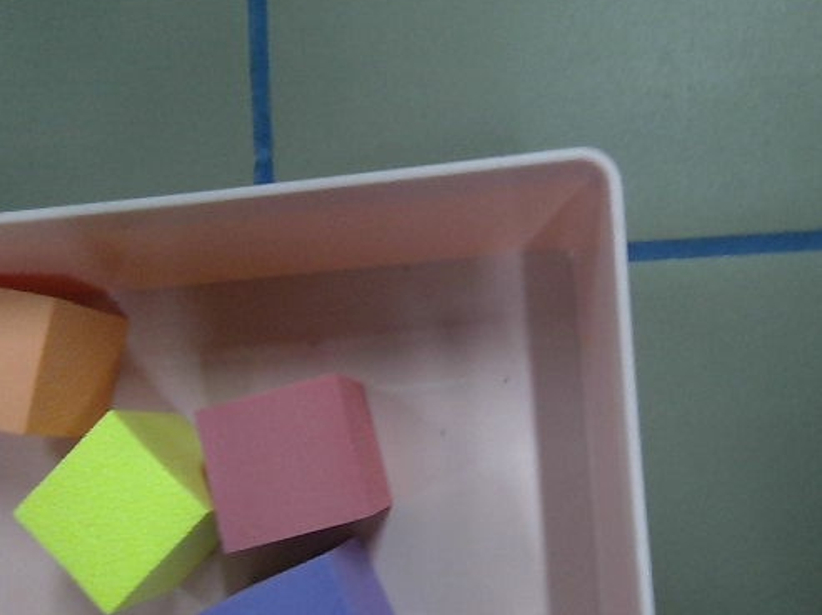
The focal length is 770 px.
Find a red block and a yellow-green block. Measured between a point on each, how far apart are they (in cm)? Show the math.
Red block: pixel (290, 454), depth ≈ 32.1 cm
Yellow-green block: pixel (124, 517), depth ≈ 32.3 cm
Difference across the image ≈ 7.5 cm
Depth difference = 32.3 − 32.1 = 0.2 cm
Total distance = √(difference across the image² + depth difference²) = √(7.5² + 0.2²) = 7.5 cm
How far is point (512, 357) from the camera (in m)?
0.375
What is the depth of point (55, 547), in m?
0.325
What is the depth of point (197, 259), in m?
0.353
